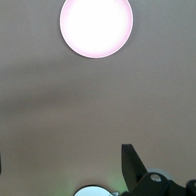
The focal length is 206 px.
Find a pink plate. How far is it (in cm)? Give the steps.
Position in the image: (96, 19)
Endpoints: (59, 20), (133, 20)
Size in the image = 133 - 59 = 74 px
Real size ≈ 19.9 cm
Distance = focal length · real size / size in the image = 206 · 19.9 / 74 = 55.4 cm
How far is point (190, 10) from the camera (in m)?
0.561
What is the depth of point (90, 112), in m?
0.638
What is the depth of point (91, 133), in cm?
65.5
